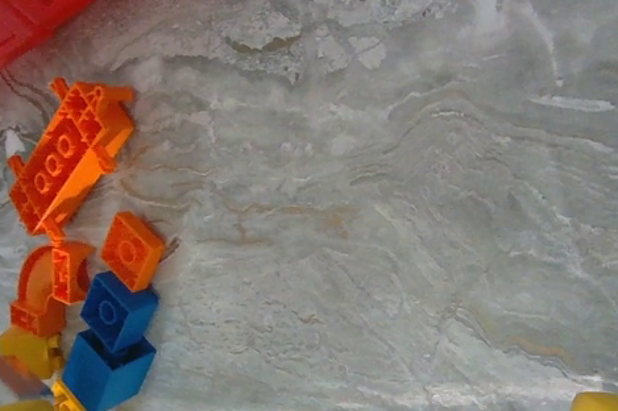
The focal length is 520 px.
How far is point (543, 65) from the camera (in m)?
0.172
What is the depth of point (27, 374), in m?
0.255
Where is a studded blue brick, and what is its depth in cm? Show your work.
Pixel: (100, 377)
Opposite edges: (68, 355), (140, 386)
Size in pixels = sqrt((140 - 68)**2 + (386 - 355)**2) = 78 px
Physical size ~ 4.3 cm
Depth = focal length * physical size / size in pixels = 520 * 4.3 / 78 = 28.7 cm
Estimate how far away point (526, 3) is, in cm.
17.2
